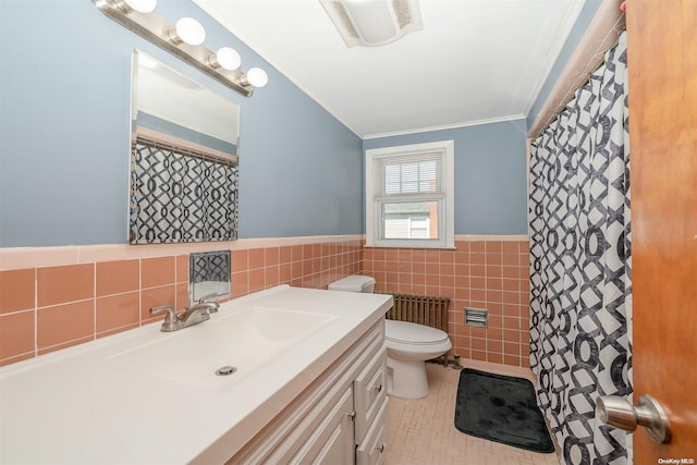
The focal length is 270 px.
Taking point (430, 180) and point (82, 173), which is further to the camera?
point (430, 180)

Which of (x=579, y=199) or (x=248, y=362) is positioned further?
(x=579, y=199)

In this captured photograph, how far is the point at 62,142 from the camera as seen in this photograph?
0.75 m

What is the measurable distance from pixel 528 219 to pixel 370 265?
1401 millimetres

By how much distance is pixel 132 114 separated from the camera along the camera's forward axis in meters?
0.90

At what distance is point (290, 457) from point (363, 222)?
224 cm

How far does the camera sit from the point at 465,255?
7.85ft

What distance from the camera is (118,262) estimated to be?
2.82 ft

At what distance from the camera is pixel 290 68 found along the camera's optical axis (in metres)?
1.63

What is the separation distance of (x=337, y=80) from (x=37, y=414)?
1.90 metres

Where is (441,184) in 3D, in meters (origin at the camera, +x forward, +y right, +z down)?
(2.52, 0.86, -0.44)

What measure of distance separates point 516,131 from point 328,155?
1.58 m

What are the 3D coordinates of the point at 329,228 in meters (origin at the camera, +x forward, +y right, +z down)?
(2.14, -0.15, -0.03)

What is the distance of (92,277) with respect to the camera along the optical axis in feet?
2.61

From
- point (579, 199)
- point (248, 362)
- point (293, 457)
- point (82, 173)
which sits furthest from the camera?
point (579, 199)

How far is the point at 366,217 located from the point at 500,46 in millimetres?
1671

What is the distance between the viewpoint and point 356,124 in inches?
97.2

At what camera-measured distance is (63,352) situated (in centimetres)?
73

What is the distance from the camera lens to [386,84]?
5.95ft

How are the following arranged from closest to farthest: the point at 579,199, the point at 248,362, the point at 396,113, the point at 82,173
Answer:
the point at 82,173 → the point at 248,362 → the point at 579,199 → the point at 396,113

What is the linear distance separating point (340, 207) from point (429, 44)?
1284 millimetres

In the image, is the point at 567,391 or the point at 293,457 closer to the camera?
the point at 293,457

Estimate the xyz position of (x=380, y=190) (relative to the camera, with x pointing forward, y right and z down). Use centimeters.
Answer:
(275, 33, -43)
